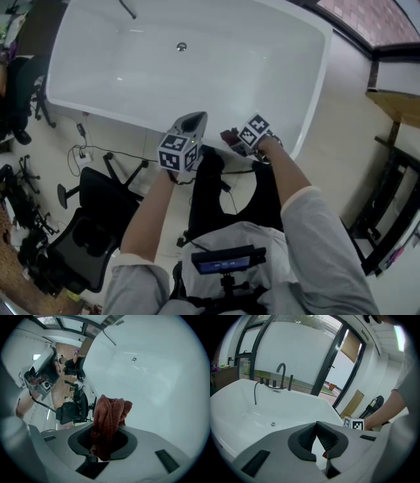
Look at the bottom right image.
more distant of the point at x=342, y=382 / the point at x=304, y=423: the point at x=342, y=382
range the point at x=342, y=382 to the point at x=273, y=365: 162cm
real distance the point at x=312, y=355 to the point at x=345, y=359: 79cm
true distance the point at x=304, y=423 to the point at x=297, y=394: 45cm
